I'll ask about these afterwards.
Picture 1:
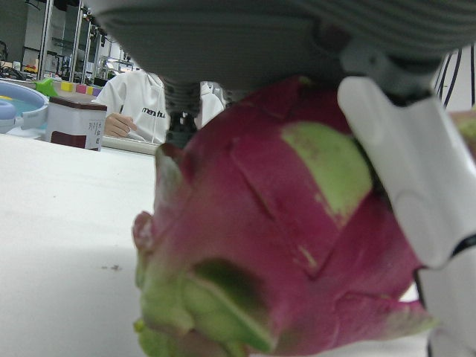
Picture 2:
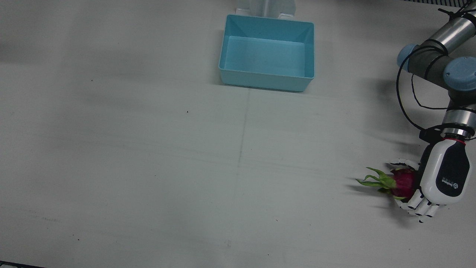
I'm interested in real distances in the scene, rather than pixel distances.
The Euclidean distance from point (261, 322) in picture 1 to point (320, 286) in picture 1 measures 1.8 cm.
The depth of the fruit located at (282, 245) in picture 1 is 8.7 cm.
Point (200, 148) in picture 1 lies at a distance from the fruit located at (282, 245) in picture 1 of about 3.6 cm.
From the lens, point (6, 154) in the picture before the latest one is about 36.5 cm away.
